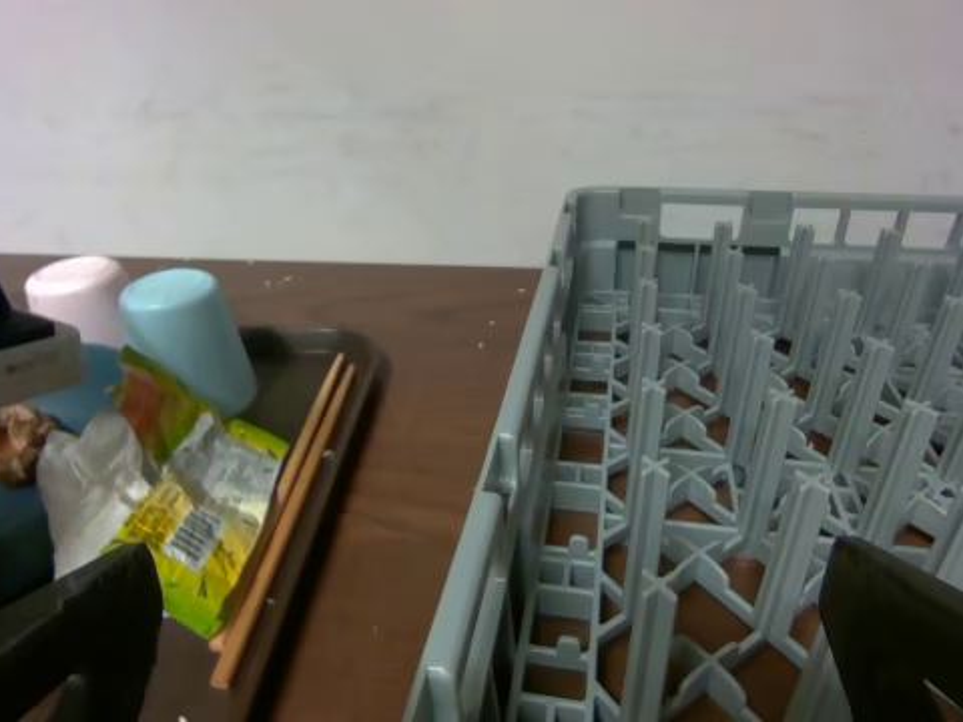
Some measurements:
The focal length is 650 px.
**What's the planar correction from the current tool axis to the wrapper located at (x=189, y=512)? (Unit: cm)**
Move the gripper 13.2 cm to the left and 10.7 cm down.

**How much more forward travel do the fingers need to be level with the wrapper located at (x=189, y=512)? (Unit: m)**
Estimated 0.156 m.

